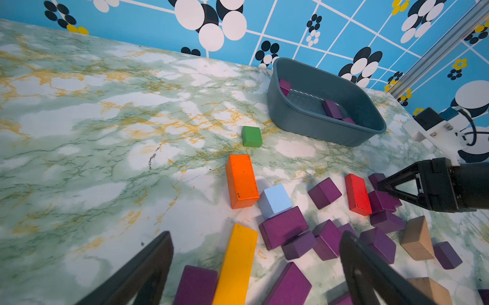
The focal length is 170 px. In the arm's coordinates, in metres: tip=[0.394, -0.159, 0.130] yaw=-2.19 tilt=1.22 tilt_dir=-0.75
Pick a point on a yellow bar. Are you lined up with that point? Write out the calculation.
Yellow bar: pixel (238, 264)
Going straight down, the gripper lands at: (217, 269)
Error right in the picture: about 0.020 m
Error up in the picture: about 0.005 m
Picture right, in the arm's axes = (cos(yaw), sin(yaw)) = (cos(-2.19), sin(-2.19)) = (-0.580, -0.814)
Picture up, in the arm's axes = (-sin(yaw), cos(yaw)) = (0.814, -0.580)
Move = error right * picture right + error up * picture up = 0.020 * (-0.580, -0.814) + 0.005 * (0.814, -0.580) = (-0.008, -0.019) m
Goal = tip + move = (0.394, -0.159) + (-0.008, -0.019) = (0.386, -0.178) m
Length of the move = sqrt((-0.008)^2 + (-0.019)^2) = 0.021 m
Lined up (within 0.02 m)? 0.021 >= 0.02, so no
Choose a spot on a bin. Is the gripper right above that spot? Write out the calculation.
Bin: pixel (304, 121)
Going straight down, the gripper lands at: (217, 269)
Error right in the picture: about 0.119 m
Error up in the picture: about 0.202 m
Picture right, in the arm's axes = (cos(yaw), sin(yaw)) = (cos(-2.19), sin(-2.19)) = (-0.580, -0.814)
Picture up, in the arm's axes = (-sin(yaw), cos(yaw)) = (0.814, -0.580)
Move = error right * picture right + error up * picture up = 0.119 * (-0.580, -0.814) + 0.202 * (0.814, -0.580) = (0.095, -0.214) m
Goal = tip + move = (0.394, -0.159) + (0.095, -0.214) = (0.489, -0.373) m
Length of the move = sqrt(0.095^2 + (-0.214)^2) = 0.234 m
Lined up (within 0.02 m)? 0.234 >= 0.02, so no
